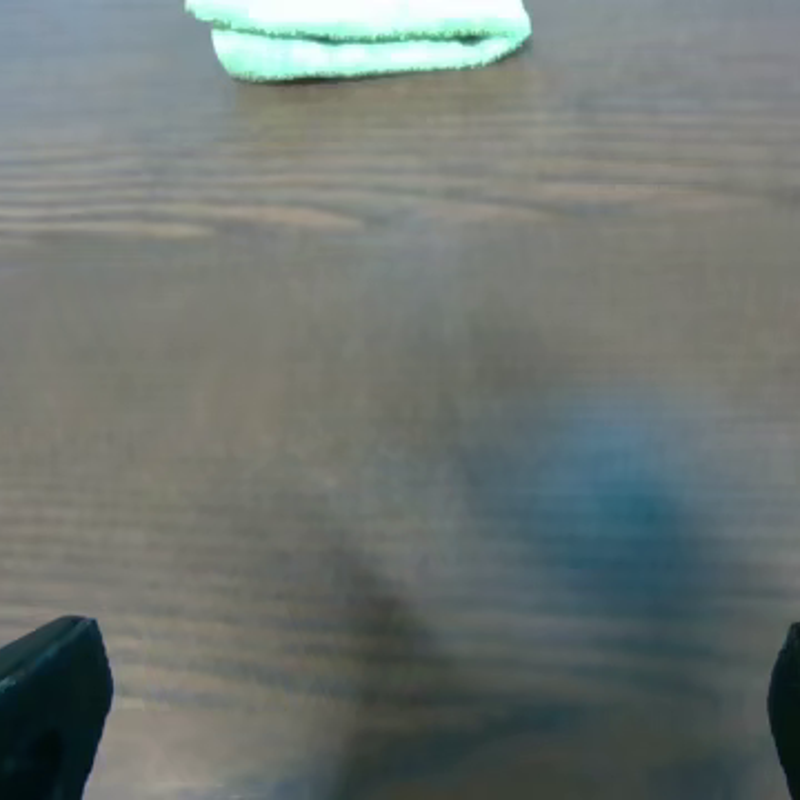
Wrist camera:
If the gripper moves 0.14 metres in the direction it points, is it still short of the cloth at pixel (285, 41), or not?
yes
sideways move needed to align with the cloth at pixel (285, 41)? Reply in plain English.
Measured sideways from the fingers, the position of the cloth at pixel (285, 41) is 0.067 metres to the left.
